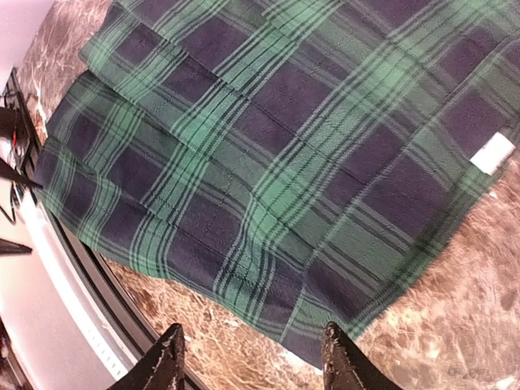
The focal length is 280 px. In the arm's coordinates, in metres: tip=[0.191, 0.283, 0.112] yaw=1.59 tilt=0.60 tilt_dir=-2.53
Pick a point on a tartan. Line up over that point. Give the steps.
Tartan: pixel (266, 154)
Spot straight below the gripper: (302, 278)
Error right in the picture ≈ -0.022 m
Error up in the picture ≈ 0.082 m
Picture right, in the arm's axes = (cos(yaw), sin(yaw)) = (cos(1.59), sin(1.59)) = (-0.019, 1.000)
Picture up, in the arm's axes = (-sin(yaw), cos(yaw)) = (-1.000, -0.019)
Move = error right × picture right + error up × picture up = -0.022 × (-0.019, 1.000) + 0.082 × (-1.000, -0.019) = (-0.082, -0.024) m
New position = tip + move = (0.191, 0.283) + (-0.082, -0.024) = (0.109, 0.259) m
Length of the move = √((-0.082)² + (-0.024)²) = 0.085 m
Lined up before the move (within 0.02 m)? 0.085 ≥ 0.02, so no
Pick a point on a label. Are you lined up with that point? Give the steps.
Label: pixel (493, 152)
Spot straight below the gripper: (302, 278)
Error right in the picture ≈ 0.136 m
Error up in the picture ≈ 0.080 m
Picture right, in the arm's axes = (cos(yaw), sin(yaw)) = (cos(1.59), sin(1.59)) = (-0.019, 1.000)
Picture up, in the arm's axes = (-sin(yaw), cos(yaw)) = (-1.000, -0.019)
Move = error right × picture right + error up × picture up = 0.136 × (-0.019, 1.000) + 0.080 × (-1.000, -0.019) = (-0.083, 0.134) m
New position = tip + move = (0.191, 0.283) + (-0.083, 0.134) = (0.108, 0.417) m
Length of the move = √((-0.083)² + 0.134²) = 0.158 m
Lined up (within 0.02 m)? 0.158 ≥ 0.02, so no
